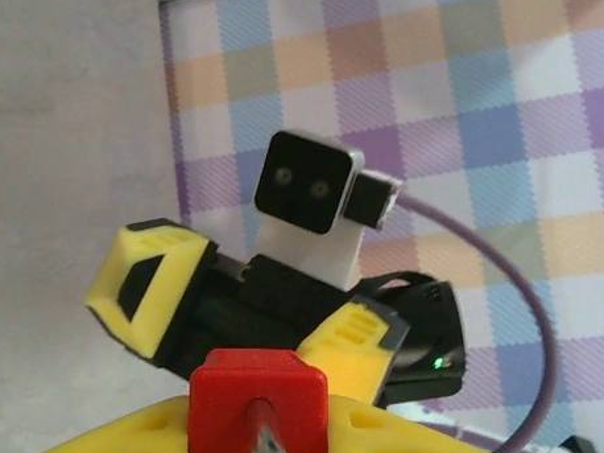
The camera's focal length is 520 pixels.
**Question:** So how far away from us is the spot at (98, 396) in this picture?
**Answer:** ~46.7 centimeters

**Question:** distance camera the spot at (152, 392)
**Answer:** ~58.5 centimeters

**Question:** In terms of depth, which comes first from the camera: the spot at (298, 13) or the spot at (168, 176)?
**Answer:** the spot at (168, 176)

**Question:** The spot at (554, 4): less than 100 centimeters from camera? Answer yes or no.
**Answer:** yes

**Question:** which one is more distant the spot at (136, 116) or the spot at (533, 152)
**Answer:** the spot at (533, 152)

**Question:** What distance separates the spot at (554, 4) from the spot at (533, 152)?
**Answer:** ~22.6 centimeters

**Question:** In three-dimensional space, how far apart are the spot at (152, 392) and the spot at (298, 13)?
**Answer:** ~63.0 centimeters

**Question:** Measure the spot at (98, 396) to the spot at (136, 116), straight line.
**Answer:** ~35.3 centimeters

